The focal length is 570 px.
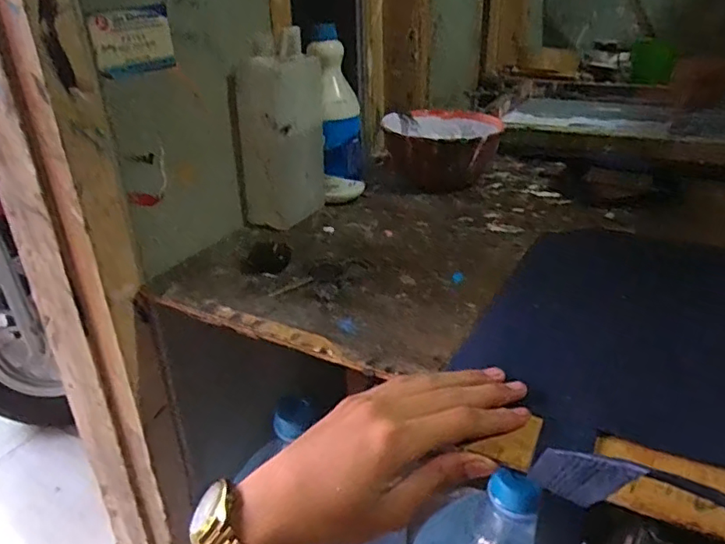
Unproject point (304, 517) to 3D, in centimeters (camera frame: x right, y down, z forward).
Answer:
(-3.1, 13.2, 30.7)

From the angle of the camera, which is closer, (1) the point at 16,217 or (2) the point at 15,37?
(2) the point at 15,37

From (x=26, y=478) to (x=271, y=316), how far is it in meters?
1.094

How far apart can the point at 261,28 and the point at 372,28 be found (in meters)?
0.474

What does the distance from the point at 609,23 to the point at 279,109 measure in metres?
1.732

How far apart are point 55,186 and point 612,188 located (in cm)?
67.9

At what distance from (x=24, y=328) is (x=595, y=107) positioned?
1.391 m

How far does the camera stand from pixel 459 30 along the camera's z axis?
123.6cm

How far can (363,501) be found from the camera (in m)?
0.312

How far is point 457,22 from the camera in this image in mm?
1220

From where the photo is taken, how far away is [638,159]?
863mm

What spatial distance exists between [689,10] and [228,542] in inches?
82.86

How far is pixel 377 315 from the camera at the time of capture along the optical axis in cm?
52.7

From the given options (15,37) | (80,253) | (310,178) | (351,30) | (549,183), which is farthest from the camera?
(351,30)

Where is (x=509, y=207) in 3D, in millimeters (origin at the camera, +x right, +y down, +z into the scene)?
(193, -85, 756)

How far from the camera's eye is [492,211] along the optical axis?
2.419 ft

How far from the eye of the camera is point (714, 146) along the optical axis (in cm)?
82.4

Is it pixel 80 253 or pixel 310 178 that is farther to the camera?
pixel 310 178

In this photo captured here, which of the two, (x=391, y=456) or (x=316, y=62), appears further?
(x=316, y=62)

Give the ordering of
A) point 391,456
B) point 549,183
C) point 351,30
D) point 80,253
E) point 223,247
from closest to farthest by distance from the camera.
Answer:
point 391,456 < point 80,253 < point 223,247 < point 549,183 < point 351,30

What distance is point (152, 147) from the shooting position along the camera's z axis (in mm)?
558

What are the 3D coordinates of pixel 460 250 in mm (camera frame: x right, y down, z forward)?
(109, -24, 637)

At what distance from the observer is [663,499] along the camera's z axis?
29.3cm
